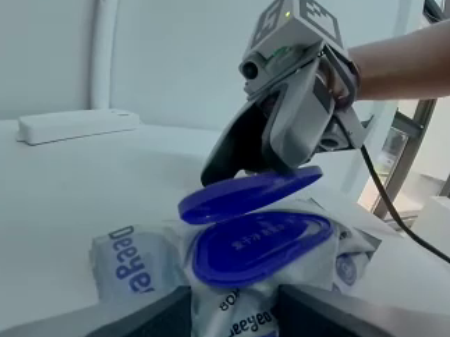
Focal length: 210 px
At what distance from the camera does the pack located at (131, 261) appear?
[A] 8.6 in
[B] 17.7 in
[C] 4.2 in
C
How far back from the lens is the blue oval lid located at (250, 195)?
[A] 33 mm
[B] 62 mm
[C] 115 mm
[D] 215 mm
C
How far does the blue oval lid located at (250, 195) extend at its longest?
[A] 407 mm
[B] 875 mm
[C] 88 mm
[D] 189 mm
C
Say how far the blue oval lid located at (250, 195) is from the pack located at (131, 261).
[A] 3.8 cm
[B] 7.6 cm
B
